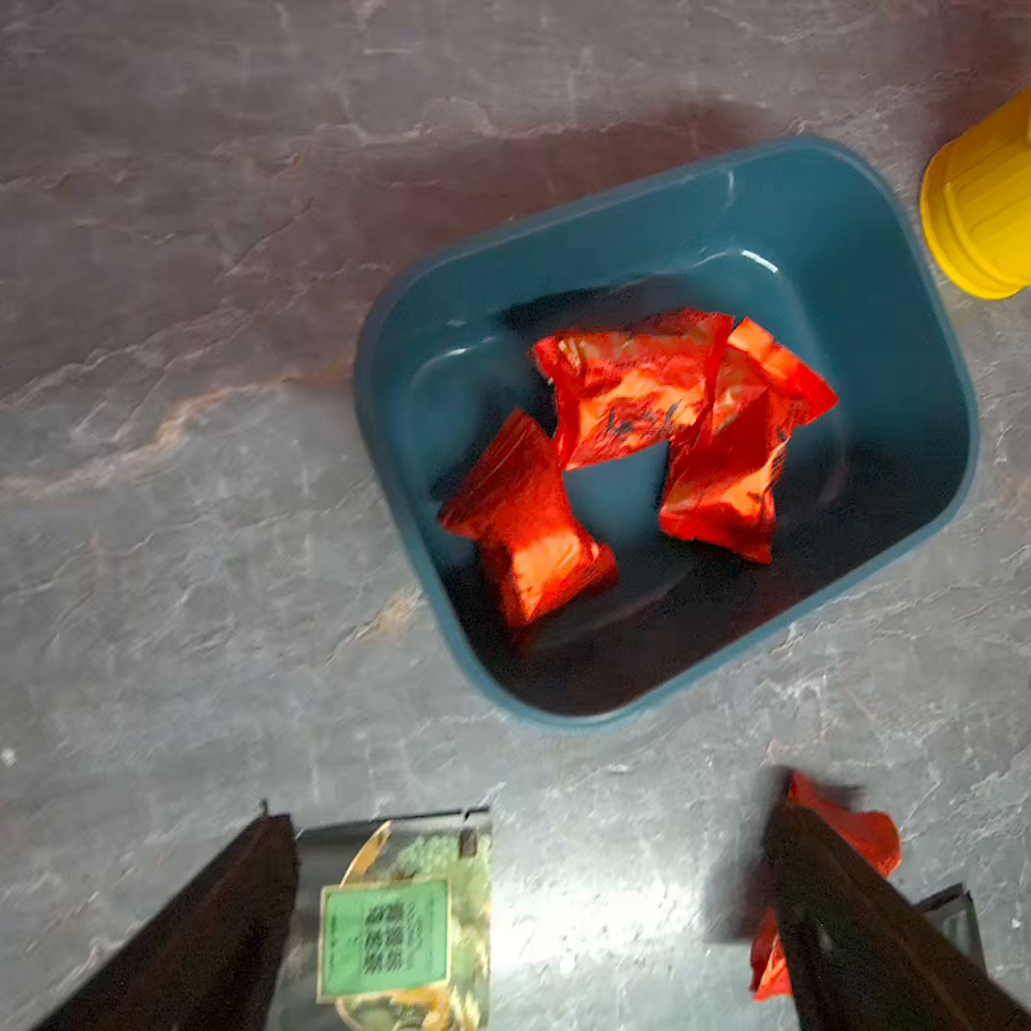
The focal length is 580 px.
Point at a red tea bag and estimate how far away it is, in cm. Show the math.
Pixel: (628, 381)
Opposite edges: (631, 331), (657, 442)
Size in pixels = √((657 - 631)² + (442 - 331)²) = 114 px
True size ≈ 4.6 cm
Depth = focal length · true size / size in pixels = 580 · 4.6 / 114 = 23.4 cm
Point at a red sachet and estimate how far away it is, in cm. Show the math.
Pixel: (508, 509)
Opposite edges: (482, 456), (562, 604)
Size in pixels = √((562 - 482)² + (604 - 456)²) = 168 px
True size ≈ 6.4 cm
Depth = focal length · true size / size in pixels = 580 · 6.4 / 168 = 22.1 cm
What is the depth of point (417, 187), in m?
0.263
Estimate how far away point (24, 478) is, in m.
0.217
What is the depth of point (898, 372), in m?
0.271
